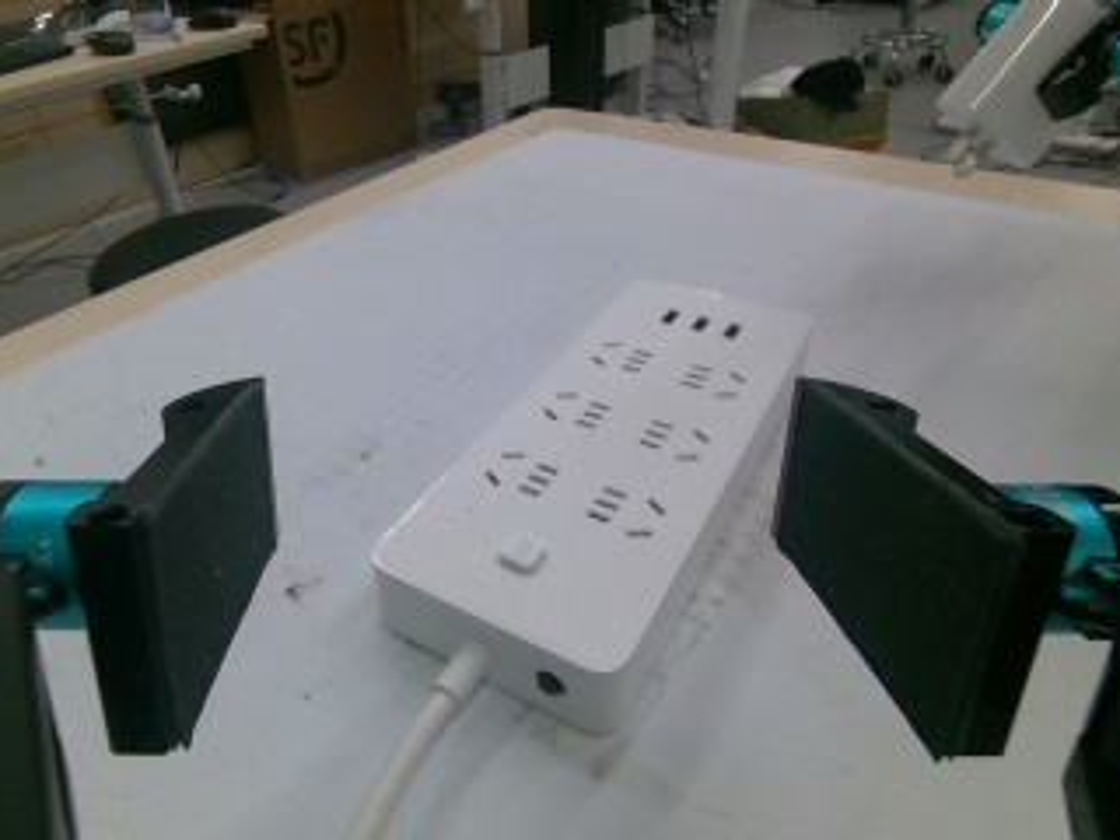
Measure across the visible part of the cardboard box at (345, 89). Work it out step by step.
Actual size ≈ 60.0 cm
Opposite edges: (250, 89), (414, 89)
Size in pixels = 414 − 250 = 164 px
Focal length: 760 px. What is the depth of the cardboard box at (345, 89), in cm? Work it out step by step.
Distance from the camera = focal length × actual size ÷ size in pixels = 760 × 60.0 ÷ 164 = 278.0 cm
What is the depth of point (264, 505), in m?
0.105
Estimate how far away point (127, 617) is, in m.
0.072
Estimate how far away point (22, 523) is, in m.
0.078
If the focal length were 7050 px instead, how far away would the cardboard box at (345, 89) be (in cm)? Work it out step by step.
Distance from the camera = focal length × actual size ÷ size in pixels = 7050 × 60.0 ÷ 164 = 2579.3 cm
